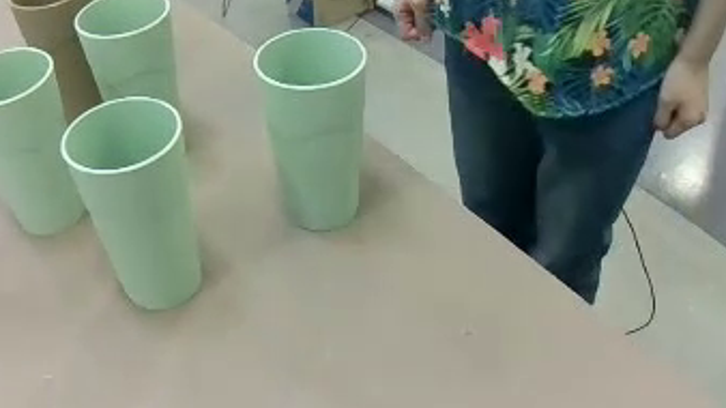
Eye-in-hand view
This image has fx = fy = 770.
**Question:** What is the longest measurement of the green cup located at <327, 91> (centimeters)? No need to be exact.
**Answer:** around 17 cm

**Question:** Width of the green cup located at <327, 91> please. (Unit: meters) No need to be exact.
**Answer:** around 0.07 m

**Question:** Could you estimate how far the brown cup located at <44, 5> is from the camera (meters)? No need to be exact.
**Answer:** around 0.78 m

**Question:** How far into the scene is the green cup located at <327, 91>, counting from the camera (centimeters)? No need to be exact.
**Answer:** around 56 cm

